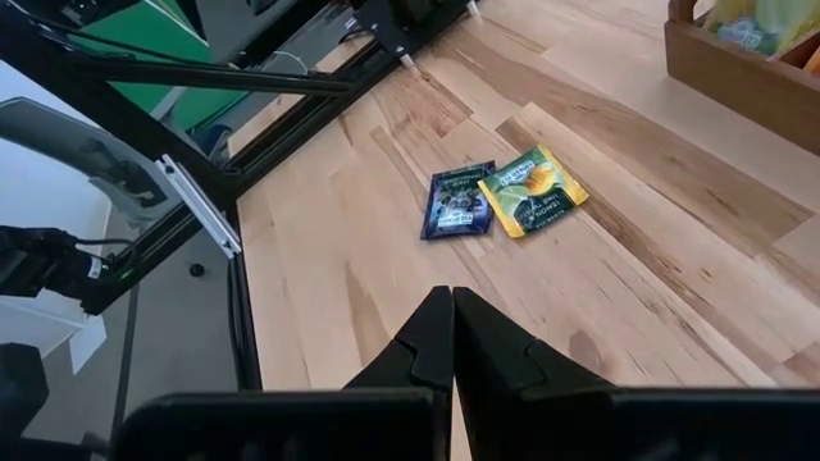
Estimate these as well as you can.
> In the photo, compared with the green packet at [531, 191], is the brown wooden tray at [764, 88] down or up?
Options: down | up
up
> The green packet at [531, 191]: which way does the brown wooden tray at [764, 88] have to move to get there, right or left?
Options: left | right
left
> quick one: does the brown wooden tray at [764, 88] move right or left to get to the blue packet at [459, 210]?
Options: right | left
left
